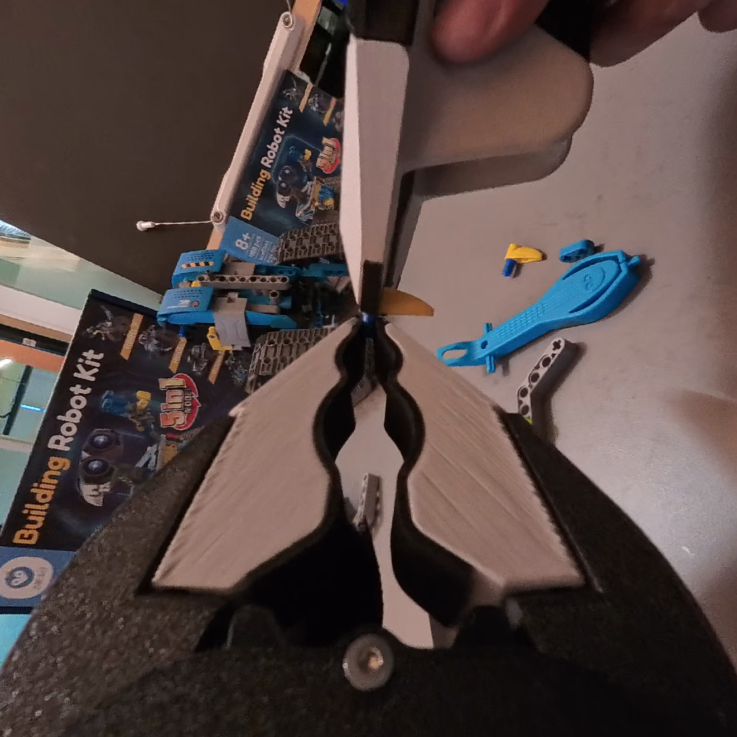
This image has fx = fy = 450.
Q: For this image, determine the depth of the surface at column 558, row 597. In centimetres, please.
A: 6.2 cm
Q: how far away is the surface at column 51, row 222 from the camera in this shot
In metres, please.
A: 0.488 m
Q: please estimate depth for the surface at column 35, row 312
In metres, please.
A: 3.361 m
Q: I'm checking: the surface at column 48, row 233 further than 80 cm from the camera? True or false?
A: False
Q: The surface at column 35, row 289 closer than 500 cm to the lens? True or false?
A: True
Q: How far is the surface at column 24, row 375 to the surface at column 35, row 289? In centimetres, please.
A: 92.0 cm
